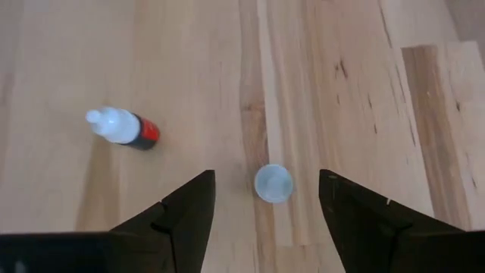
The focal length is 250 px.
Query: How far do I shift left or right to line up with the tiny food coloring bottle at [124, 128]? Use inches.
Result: Left by 2.8 inches
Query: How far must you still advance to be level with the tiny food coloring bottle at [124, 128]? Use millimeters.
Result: About 19 millimeters
